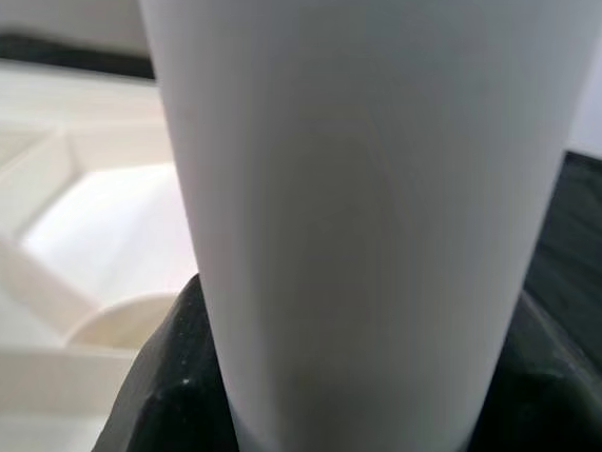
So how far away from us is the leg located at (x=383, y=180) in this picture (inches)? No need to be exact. Approx. 2 inches
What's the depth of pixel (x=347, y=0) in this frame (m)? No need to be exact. Approx. 0.04 metres
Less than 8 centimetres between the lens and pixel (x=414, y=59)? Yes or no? Yes
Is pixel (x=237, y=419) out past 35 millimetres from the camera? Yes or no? Yes
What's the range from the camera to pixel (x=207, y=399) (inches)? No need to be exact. Approx. 2 inches
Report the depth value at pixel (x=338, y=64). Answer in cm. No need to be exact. Approx. 4 centimetres
